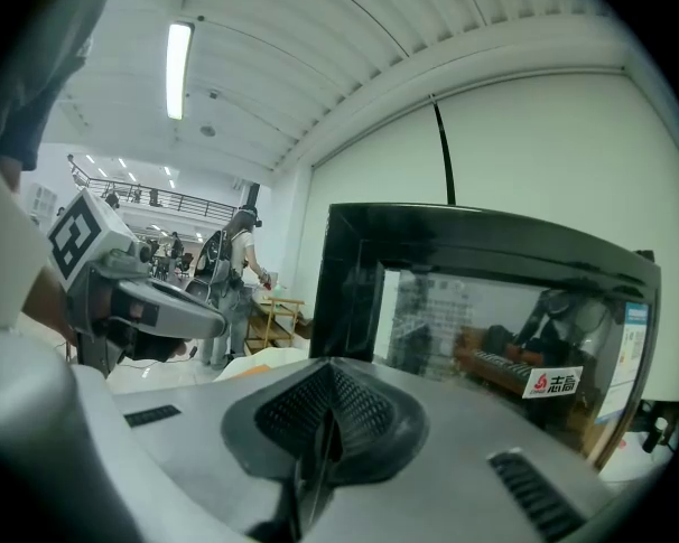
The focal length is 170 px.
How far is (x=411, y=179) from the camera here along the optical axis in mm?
1086

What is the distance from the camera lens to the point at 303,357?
45.48 inches

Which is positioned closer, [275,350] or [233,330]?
[275,350]

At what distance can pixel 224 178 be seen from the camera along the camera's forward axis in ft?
15.66

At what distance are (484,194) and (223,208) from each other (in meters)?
6.59

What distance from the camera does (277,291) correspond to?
60.55 inches

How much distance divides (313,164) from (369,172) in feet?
3.70

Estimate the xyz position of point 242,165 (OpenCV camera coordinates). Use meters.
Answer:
(-1.630, -1.813, 2.344)

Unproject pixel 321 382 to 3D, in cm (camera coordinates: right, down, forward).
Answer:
(-1.1, 6.9, 9.3)

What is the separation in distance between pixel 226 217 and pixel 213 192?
1.03 metres

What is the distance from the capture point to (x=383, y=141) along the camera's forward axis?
4.269 feet

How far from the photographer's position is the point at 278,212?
2.32m

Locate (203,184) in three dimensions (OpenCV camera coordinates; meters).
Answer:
(-4.561, -2.963, 4.367)

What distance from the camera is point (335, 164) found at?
178.7cm

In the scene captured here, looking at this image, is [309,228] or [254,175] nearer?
[309,228]

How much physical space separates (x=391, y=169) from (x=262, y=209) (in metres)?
2.59

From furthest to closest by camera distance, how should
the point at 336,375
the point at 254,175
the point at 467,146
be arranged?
the point at 254,175 → the point at 467,146 → the point at 336,375

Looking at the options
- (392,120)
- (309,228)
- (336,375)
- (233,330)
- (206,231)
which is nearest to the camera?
(336,375)

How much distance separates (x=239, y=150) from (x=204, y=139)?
0.58 m

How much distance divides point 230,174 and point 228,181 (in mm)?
3648

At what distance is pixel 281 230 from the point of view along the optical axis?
2120 millimetres

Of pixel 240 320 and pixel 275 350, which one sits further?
pixel 240 320

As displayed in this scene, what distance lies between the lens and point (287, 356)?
1138 millimetres
